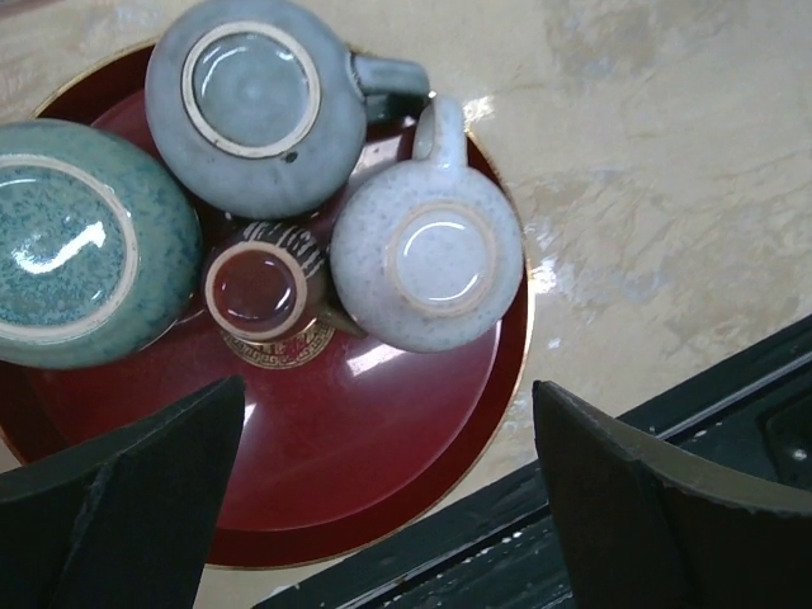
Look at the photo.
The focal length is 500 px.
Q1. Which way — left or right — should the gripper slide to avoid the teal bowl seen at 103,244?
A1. right

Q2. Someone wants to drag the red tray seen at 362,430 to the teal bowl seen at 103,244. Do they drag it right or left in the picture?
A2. left

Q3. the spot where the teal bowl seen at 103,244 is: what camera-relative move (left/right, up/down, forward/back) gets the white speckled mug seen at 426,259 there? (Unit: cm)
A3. left: 12.8, then up: 0.4, then back: 2.5

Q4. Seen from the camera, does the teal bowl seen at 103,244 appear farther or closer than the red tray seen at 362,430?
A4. closer

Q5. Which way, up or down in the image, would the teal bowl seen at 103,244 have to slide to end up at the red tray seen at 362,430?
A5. down

